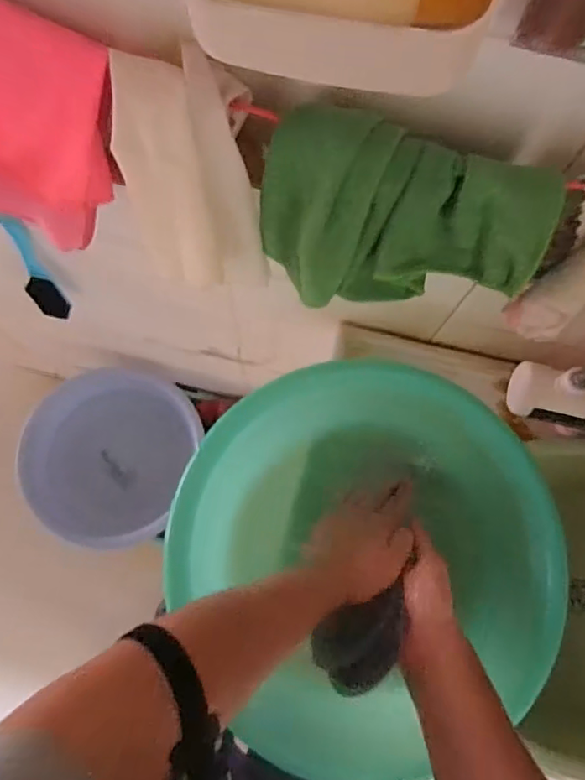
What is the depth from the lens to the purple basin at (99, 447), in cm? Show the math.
Opposite edges: (17, 449), (196, 448)
Real span across the view ~ 36.0 cm
Span in the image = sqrt((196 - 17)**2 + (449 - 448)**2) = 179 px
Focal length ~ 550 px
Distance = focal length * real span / span in the image = 550 * 36.0 / 179 = 110.6 cm
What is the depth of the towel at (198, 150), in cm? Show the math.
Opposite edges: (184, 44), (212, 286)
Real span across the view ~ 16.1 cm
Span in the image = sqrt((212 - 184)**2 + (286 - 44)**2) = 244 px
Distance = focal length * real span / span in the image = 550 * 16.1 / 244 = 36.3 cm
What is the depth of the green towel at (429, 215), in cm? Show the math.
Opposite edges: (260, 206), (567, 206)
Real span across the view ~ 20.4 cm
Span in the image = 567 - 260 = 307 px
Distance = focal length * real span / span in the image = 550 * 20.4 / 307 = 36.5 cm
